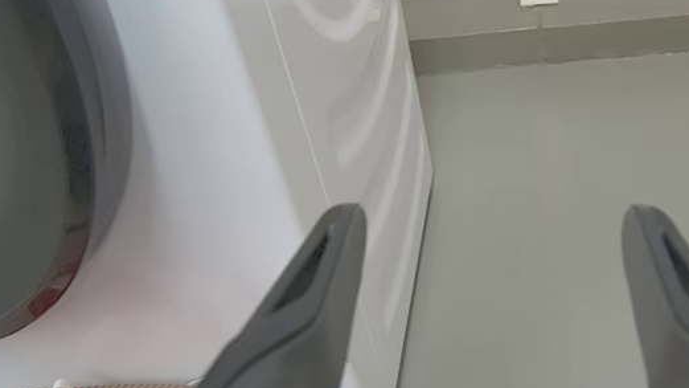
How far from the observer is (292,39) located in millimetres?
442

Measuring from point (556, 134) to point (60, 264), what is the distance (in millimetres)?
682

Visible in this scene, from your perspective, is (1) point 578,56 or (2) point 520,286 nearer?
(2) point 520,286

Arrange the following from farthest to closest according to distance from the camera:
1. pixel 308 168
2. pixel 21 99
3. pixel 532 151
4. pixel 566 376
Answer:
1. pixel 532 151
2. pixel 566 376
3. pixel 308 168
4. pixel 21 99

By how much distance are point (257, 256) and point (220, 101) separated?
12.1 centimetres

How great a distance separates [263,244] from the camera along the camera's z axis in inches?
18.16

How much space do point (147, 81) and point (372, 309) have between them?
28.2cm

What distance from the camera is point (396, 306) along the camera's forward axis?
2.194 ft

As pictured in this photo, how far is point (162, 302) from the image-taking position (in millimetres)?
516

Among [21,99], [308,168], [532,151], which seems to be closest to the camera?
[21,99]

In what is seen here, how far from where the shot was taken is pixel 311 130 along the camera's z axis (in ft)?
1.543

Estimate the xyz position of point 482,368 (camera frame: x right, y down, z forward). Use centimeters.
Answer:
(13.4, 17.1, 64.7)

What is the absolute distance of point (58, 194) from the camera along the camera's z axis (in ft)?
1.349

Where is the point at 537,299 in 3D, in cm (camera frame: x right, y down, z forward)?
(20.5, 11.5, 69.2)

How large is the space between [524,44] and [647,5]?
0.233m

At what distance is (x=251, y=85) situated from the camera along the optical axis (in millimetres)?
388

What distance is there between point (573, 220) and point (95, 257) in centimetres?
52.3

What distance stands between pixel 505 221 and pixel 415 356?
0.716ft

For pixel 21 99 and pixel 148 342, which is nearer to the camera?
pixel 21 99

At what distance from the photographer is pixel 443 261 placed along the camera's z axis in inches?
30.55

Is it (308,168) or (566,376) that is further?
(566,376)

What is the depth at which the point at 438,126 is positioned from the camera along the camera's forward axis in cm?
101.9

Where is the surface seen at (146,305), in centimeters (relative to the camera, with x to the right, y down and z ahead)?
(-14.2, 7.9, 52.1)
